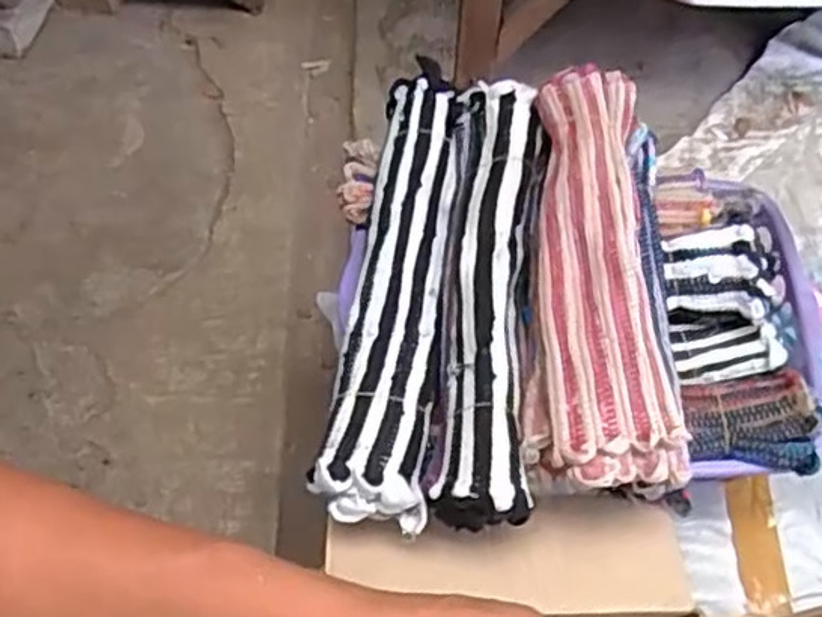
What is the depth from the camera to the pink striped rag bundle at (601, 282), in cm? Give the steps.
Edge pixels: (584, 65), (612, 486)
Actual size across the view ~ 34.8 cm
Size in pixels = sqrt((612 - 584)**2 + (486 - 65)**2) = 422 px
Focal length ~ 870 px
Depth = focal length * actual size / size in pixels = 870 * 34.8 / 422 = 71.7 cm
